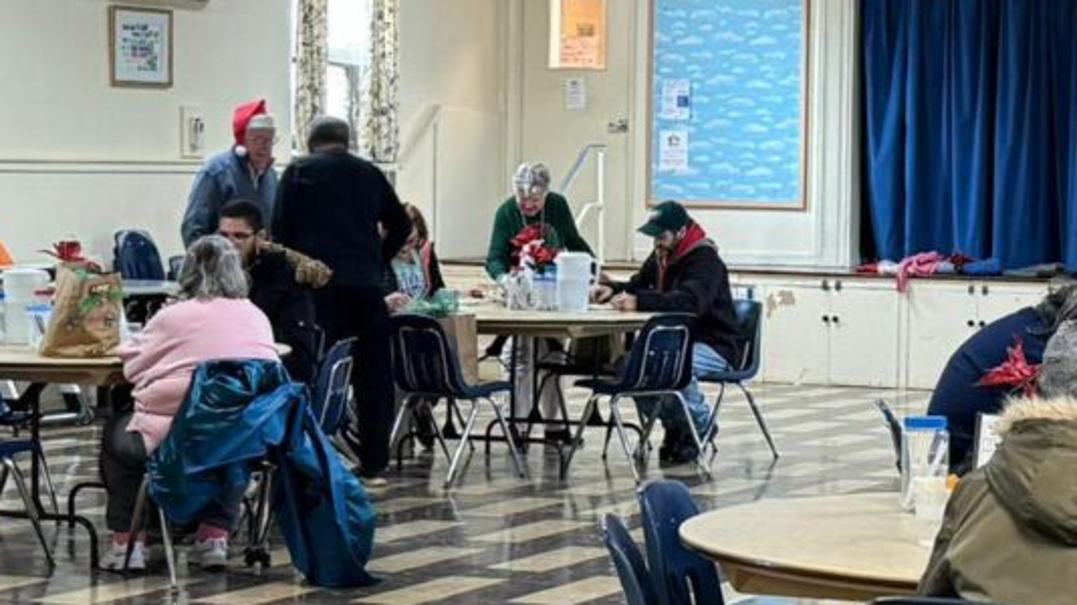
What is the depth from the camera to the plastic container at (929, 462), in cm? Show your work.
Edge pixels: (926, 415), (927, 520)
Real size across the view ~ 19.7 cm
Size in the image = sqrt((927 - 926)**2 + (520 - 415)**2) = 105 px
Focal length ~ 2660 px
Depth = focal length * real size / size in the image = 2660 * 19.7 / 105 = 499.1 cm
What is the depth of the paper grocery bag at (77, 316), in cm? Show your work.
Edge pixels: (81, 262), (81, 357)
Real size across the view ~ 30.7 cm
Size in the image = 357 - 262 = 95 px
Depth = focal length * real size / size in the image = 2660 * 30.7 / 95 = 859.6 cm
